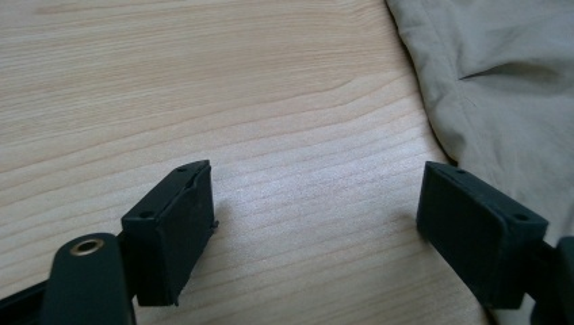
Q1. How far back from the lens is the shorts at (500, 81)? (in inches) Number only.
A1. 5

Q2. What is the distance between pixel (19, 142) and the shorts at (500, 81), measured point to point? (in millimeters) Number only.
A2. 214

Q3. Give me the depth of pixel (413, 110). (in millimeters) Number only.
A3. 129

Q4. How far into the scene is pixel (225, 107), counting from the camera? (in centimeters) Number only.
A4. 13

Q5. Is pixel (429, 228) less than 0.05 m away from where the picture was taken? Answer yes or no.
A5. no

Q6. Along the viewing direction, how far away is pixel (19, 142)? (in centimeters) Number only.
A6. 12

